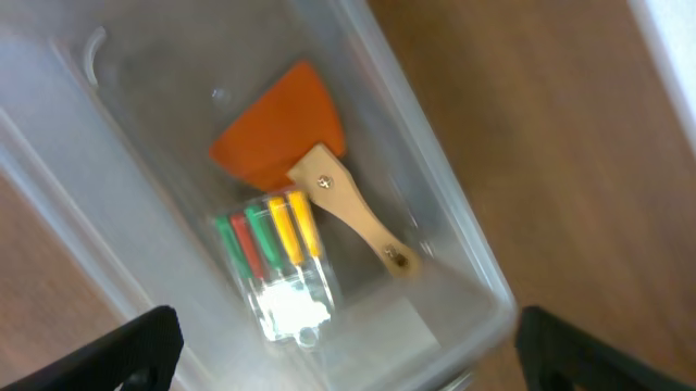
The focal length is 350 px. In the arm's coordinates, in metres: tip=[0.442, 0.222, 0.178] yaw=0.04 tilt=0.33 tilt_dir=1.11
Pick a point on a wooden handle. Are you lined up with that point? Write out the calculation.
Wooden handle: pixel (320, 174)
Going straight down, the gripper lands at: (308, 210)
Offset right in the picture ≈ 0.009 m
Offset up in the picture ≈ 0.026 m
Picture right, in the arm's axes = (cos(yaw), sin(yaw)) = (cos(0.04), sin(0.04)) = (0.999, 0.040)
Picture up, in the arm's axes = (-sin(yaw), cos(yaw)) = (-0.040, 0.999)
Move = offset right × picture right + offset up × picture up = 0.009 × (0.999, 0.040) + 0.026 × (-0.040, 0.999) = (0.008, 0.026) m
Target = tip + move = (0.442, 0.222) + (0.008, 0.026) = (0.450, 0.248) m
Distance to move = √(0.008² + 0.026²) = 0.027 m
Lined up (within 0.02 m)? 0.027 ≥ 0.02, so no
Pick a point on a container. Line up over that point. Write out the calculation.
Container: pixel (110, 131)
Going straight down, the gripper lands at: (308, 210)
Offset right in the picture ≈ -0.142 m
Offset up in the picture ≈ 0.056 m
Picture right, in the arm's axes = (cos(yaw), sin(yaw)) = (cos(0.04), sin(0.04)) = (0.999, 0.040)
Picture up, in the arm's axes = (-sin(yaw), cos(yaw)) = (-0.040, 0.999)
Move = offset right × picture right + offset up × picture up = -0.142 × (0.999, 0.040) + 0.056 × (-0.040, 0.999) = (-0.144, 0.050) m
Target = tip + move = (0.442, 0.222) + (-0.144, 0.050) = (0.298, 0.272) m
Distance to move = √((-0.144)² + 0.050²) = 0.152 m
Already lined up (within 0.02 m)? 0.152 ≥ 0.02, so no
